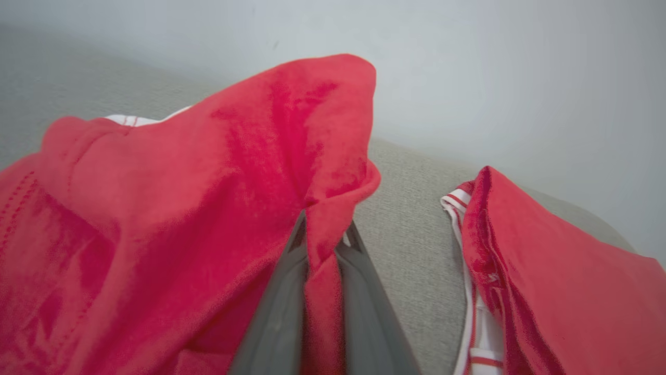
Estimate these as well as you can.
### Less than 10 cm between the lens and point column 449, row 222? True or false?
False

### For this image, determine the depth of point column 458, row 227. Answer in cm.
It's about 20.2 cm away.

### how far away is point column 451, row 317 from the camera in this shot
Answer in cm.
Its depth is about 15.7 cm.

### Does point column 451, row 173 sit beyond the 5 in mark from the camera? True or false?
True

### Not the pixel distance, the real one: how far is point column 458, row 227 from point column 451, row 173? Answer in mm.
Looks like 80 mm.

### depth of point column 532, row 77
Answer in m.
Somewhere near 0.303 m.

